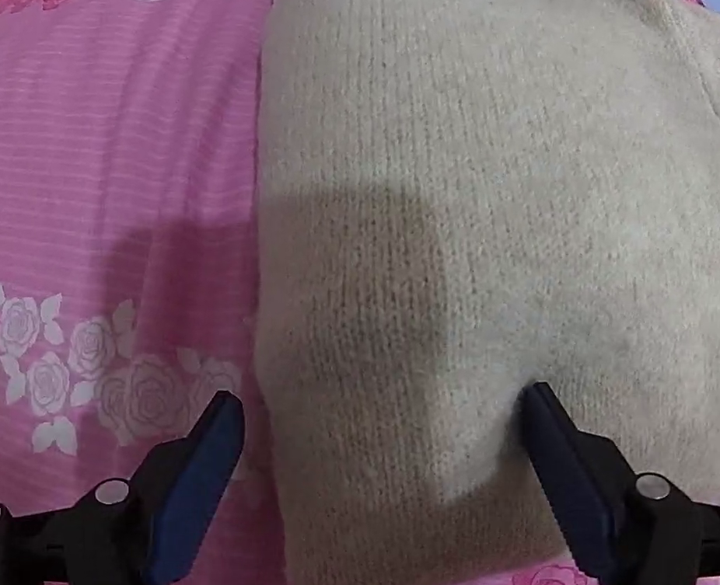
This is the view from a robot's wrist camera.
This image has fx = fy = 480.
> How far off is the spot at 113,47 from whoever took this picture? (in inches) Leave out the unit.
7.9
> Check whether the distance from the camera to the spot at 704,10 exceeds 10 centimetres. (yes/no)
yes
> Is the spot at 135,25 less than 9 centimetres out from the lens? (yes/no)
no
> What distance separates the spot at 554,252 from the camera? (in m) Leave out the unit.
0.106
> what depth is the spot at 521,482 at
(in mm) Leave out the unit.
101
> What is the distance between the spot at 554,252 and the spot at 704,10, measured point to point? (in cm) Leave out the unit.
19.1
